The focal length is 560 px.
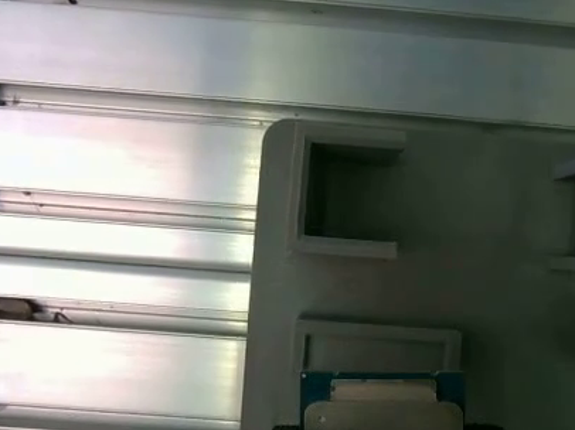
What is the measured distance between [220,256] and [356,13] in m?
0.105

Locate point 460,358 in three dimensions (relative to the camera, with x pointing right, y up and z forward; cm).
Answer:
(6.3, -5.2, 19.7)

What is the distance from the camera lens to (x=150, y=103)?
21.7cm

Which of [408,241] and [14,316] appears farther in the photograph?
[14,316]

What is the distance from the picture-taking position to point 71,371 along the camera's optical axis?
216 mm

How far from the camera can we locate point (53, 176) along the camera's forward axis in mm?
218

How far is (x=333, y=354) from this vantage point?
0.622 feet

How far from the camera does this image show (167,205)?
21.5cm

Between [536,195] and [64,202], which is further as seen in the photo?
[64,202]

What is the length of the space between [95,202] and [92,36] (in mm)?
62

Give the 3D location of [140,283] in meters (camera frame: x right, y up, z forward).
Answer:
(-0.054, -0.026, 0.215)

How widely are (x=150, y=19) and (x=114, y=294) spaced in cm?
10.4

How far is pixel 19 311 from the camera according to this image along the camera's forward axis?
220mm

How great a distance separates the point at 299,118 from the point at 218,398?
109 millimetres

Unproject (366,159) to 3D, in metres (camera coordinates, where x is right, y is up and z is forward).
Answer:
(0.027, 0.019, 0.192)

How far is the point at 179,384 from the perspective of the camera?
0.695ft

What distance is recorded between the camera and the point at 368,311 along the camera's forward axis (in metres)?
0.200

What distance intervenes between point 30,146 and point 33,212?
2.5 cm

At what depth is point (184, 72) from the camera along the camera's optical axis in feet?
0.707

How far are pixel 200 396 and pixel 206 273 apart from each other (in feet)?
0.151
